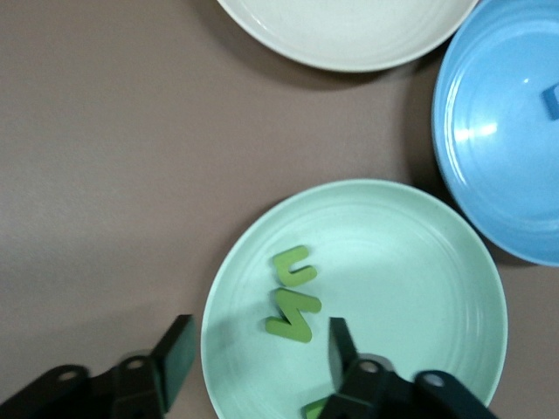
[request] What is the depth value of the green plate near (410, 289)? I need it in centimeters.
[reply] I'd estimate 22.8cm.
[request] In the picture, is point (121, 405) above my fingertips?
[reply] No.
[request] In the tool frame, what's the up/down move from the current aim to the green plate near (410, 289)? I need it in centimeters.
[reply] Around 0.5cm up, I think.
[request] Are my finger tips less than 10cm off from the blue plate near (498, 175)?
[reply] no
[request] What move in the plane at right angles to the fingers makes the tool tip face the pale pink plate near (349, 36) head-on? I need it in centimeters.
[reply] You'd go 5.4cm right and 17.2cm up.
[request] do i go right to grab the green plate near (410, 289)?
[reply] yes
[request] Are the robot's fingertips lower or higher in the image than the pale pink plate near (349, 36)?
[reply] In the image, the robot's fingertips appear lower than the pale pink plate near (349, 36).
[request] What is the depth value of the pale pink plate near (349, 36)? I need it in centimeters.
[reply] About 21.8cm from the camera.
